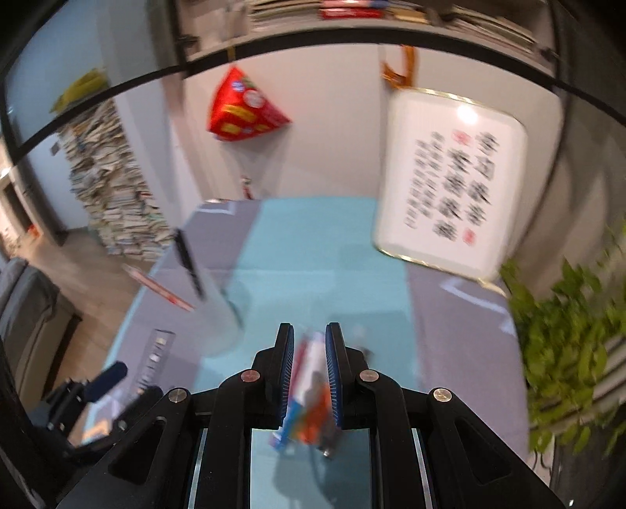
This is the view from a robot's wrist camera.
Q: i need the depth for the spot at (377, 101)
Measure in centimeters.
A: 44.2 centimeters
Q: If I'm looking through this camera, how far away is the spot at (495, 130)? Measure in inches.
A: 7.9 inches
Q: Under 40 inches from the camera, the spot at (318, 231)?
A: yes
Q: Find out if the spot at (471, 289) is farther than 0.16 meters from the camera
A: yes
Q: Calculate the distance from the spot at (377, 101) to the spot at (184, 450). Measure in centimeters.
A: 61.5 centimeters
